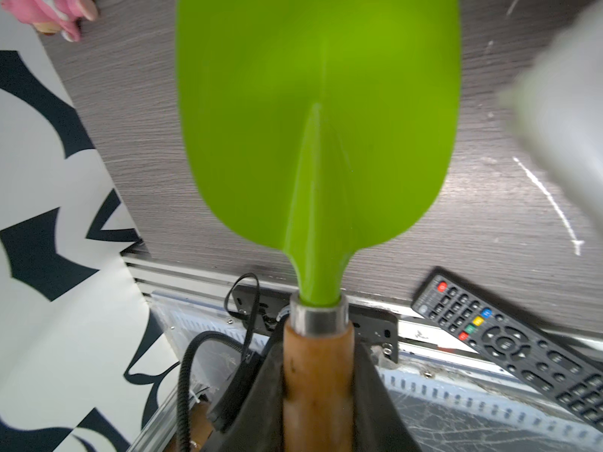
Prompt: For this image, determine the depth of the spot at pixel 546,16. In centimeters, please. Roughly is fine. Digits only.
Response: 11

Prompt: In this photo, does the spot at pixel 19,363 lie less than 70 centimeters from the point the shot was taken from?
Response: Yes.

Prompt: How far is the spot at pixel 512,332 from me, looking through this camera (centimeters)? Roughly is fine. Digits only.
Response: 18

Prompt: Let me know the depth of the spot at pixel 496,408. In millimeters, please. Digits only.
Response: 243

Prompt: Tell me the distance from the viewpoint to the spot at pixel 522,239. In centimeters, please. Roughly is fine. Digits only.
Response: 16

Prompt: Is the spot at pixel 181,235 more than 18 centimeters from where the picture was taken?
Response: Yes.

